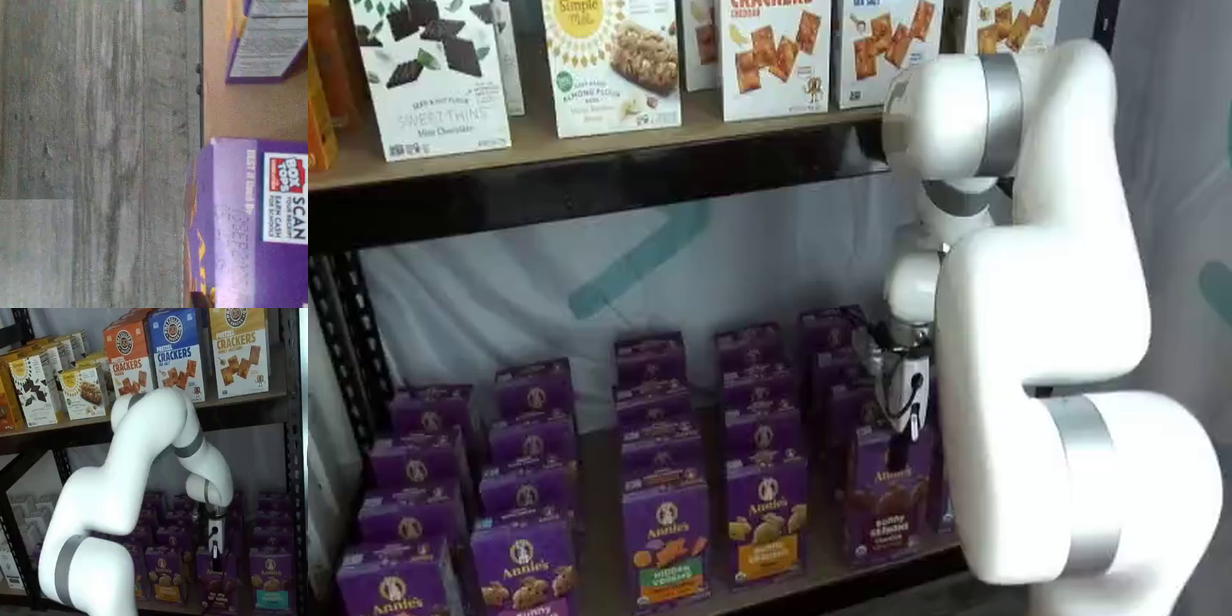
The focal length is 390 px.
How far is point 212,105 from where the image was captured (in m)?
0.342

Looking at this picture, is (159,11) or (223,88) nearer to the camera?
(223,88)

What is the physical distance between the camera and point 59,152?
1.383 ft

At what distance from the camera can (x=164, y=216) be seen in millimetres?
405

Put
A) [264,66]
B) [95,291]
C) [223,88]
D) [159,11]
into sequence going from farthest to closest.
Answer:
[159,11], [95,291], [223,88], [264,66]

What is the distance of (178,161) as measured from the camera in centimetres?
40.9

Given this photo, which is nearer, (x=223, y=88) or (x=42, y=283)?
(x=223, y=88)

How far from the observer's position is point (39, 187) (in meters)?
0.419

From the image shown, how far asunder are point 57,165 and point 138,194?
9.4 centimetres

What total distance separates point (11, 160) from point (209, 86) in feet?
0.753

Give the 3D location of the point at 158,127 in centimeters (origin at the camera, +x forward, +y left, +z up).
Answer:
(41.5, -0.5, 2.9)

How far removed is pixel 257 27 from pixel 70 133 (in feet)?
0.829

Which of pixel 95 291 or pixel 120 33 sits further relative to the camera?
pixel 120 33

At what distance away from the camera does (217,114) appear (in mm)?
340

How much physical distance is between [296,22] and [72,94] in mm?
267

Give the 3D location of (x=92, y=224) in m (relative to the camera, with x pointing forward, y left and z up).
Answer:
(0.410, 0.066, -0.074)

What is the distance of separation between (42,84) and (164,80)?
13.4cm

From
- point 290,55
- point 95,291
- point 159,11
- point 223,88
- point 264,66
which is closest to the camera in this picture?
point 290,55

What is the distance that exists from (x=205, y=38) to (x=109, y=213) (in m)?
0.201

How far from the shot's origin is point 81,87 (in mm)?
427

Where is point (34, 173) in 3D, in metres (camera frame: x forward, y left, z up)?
(0.422, 0.129, -0.020)

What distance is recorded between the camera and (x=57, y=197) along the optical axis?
416 millimetres

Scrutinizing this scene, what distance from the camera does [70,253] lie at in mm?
409
